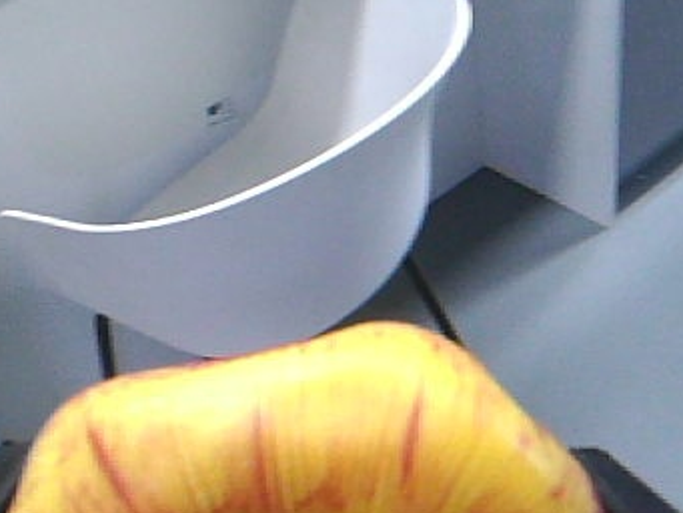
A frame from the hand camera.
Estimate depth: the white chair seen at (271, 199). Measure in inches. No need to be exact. around 35 in
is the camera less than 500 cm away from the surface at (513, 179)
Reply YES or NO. YES
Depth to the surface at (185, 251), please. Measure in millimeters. around 938 mm
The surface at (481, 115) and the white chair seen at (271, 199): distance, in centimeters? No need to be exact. around 120 cm
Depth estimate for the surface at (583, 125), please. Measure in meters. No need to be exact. around 1.82 m
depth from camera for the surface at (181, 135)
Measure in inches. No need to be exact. around 59 in
